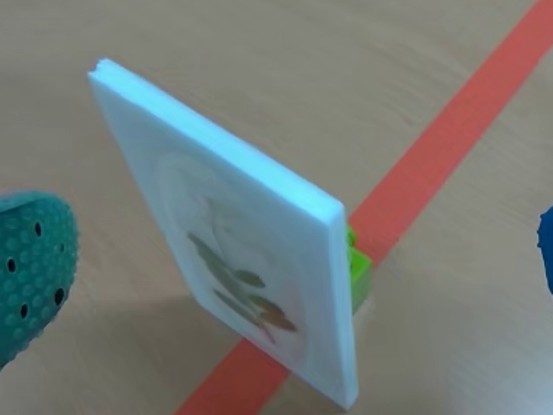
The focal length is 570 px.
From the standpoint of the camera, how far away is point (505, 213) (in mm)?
196

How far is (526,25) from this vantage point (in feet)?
0.82

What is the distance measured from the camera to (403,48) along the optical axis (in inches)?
9.97

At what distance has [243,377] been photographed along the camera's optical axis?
18.0 cm

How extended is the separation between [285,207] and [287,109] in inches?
5.79

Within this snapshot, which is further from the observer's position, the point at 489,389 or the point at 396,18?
the point at 396,18

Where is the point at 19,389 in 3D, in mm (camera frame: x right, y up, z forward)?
(-80, -57, 192)

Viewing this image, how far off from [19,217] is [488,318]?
136 millimetres

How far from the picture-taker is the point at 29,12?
31.4 centimetres

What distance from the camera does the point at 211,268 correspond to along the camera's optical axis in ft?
0.51

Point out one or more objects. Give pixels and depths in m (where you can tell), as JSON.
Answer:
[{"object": "card", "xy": [237, 243], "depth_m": 0.129}, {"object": "small green stand", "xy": [355, 270]}]

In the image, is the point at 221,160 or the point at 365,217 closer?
the point at 221,160

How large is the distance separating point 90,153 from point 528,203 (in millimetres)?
175

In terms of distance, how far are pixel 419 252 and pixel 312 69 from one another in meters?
0.10

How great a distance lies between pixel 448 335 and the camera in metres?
0.17

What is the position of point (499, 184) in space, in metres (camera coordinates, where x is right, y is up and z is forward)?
(0.083, 0.009, 0.203)

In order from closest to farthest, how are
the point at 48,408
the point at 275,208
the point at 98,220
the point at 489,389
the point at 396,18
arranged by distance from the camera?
1. the point at 275,208
2. the point at 489,389
3. the point at 48,408
4. the point at 98,220
5. the point at 396,18

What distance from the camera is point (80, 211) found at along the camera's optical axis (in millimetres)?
230
